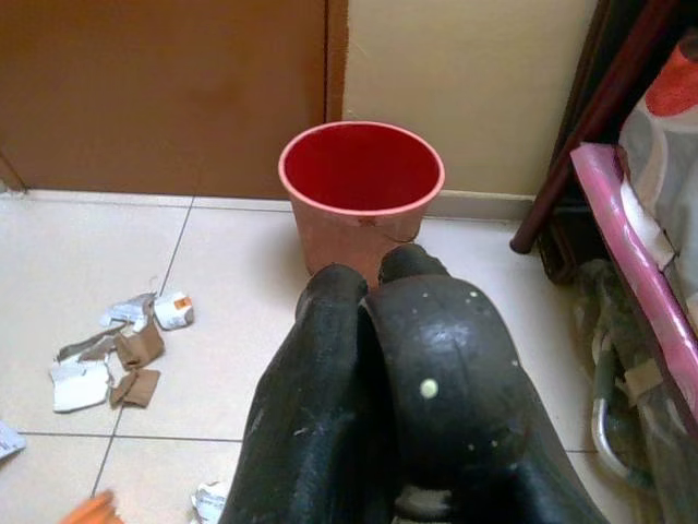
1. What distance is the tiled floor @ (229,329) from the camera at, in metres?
0.872
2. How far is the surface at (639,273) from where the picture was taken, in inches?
23.9
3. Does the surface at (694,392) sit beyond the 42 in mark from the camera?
No.
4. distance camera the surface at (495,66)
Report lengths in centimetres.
81.2
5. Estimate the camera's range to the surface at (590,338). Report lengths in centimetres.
86.2
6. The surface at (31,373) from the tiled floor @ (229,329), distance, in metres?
0.351
